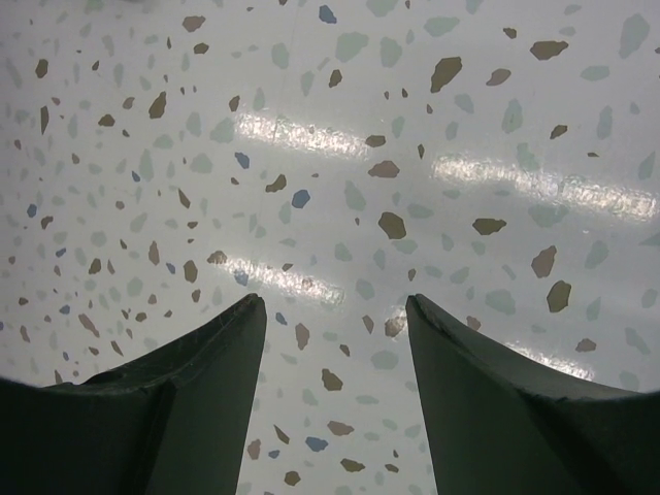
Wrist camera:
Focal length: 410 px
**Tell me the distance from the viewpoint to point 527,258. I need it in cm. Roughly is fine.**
25

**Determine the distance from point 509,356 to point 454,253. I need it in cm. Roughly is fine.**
18

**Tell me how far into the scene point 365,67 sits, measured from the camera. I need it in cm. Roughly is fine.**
27

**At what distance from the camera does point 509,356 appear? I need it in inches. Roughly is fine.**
3

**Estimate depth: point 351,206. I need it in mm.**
286

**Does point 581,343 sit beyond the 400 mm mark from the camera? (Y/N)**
N.

